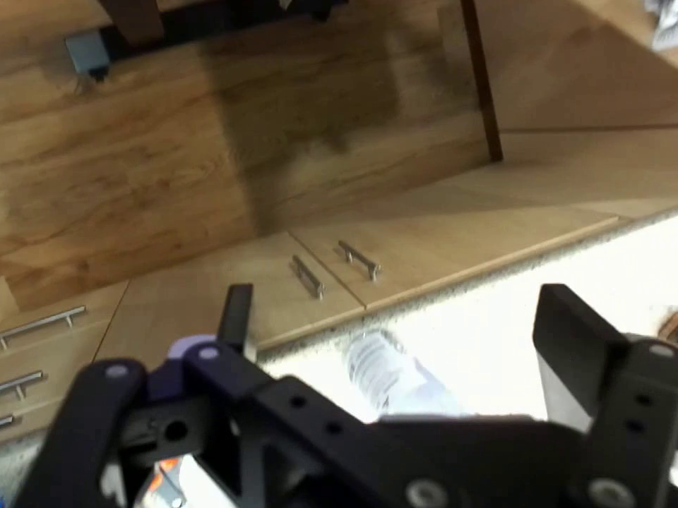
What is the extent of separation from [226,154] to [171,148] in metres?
0.14

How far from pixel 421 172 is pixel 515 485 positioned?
1470mm

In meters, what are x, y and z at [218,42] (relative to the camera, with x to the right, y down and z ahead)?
(-0.303, -0.532, 1.284)

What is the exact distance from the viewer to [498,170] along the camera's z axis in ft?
4.55

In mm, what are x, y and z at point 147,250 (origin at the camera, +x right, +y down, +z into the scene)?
(-512, -9, 1354)

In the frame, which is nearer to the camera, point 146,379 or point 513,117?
point 146,379

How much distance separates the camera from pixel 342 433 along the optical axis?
0.09 metres

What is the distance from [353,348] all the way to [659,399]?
495 mm

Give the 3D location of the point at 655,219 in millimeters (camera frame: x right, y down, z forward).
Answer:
(412, -46, 710)

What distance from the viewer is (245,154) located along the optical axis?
136.9cm

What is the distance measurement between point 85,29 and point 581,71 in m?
1.10

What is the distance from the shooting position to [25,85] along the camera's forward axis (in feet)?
3.91

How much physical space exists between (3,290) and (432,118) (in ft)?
4.01

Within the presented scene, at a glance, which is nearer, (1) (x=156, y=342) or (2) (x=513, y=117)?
(1) (x=156, y=342)

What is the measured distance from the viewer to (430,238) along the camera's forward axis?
3.027 feet

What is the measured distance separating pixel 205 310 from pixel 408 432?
2.655ft

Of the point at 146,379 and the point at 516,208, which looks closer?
the point at 146,379

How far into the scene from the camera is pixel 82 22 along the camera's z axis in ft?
3.92

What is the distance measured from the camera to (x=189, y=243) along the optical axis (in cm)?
138.1

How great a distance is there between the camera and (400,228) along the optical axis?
1058mm

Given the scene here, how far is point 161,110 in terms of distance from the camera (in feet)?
4.21

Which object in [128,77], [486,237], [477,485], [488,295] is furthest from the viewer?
[128,77]

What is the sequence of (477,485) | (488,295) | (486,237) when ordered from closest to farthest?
(477,485) → (488,295) → (486,237)
